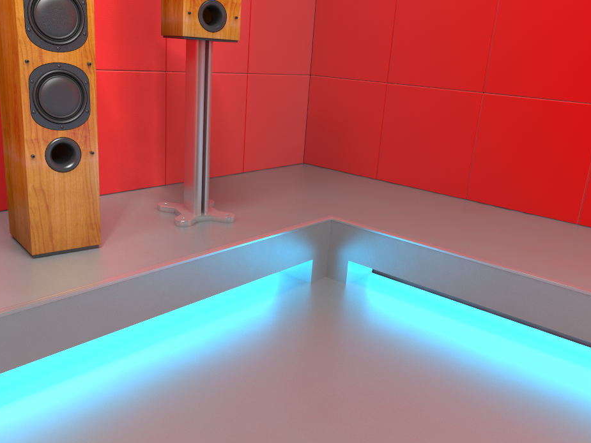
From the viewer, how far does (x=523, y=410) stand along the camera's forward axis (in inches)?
59.5

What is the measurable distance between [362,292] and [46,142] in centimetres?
125

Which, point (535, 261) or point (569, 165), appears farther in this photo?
point (569, 165)

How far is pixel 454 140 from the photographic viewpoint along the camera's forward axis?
270 cm

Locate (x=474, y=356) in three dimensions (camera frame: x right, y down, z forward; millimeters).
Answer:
(557, 421, 1773)

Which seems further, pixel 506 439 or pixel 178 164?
pixel 178 164

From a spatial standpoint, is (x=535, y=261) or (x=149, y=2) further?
(x=149, y=2)

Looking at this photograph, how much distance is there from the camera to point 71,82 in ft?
5.10

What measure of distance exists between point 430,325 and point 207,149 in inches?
39.3

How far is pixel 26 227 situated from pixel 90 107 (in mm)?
390

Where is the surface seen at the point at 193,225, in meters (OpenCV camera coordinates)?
(-0.37, 0.01, 2.03)

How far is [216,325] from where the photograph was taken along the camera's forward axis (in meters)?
1.84

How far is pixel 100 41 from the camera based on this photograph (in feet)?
7.09

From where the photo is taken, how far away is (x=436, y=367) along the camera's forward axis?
1.69 meters

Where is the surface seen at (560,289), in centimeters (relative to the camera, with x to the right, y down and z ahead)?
(80, 21, 173)

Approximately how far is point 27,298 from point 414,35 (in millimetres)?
2132

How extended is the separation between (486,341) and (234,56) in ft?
5.62

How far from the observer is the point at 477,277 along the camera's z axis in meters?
1.90

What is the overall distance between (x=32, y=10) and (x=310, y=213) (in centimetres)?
123

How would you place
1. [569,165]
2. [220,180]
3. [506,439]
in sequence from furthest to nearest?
[220,180] → [569,165] → [506,439]

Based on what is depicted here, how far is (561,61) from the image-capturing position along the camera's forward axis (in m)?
2.35

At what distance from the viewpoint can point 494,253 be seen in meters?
1.98

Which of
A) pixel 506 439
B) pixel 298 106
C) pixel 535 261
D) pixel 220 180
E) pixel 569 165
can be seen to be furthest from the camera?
pixel 298 106
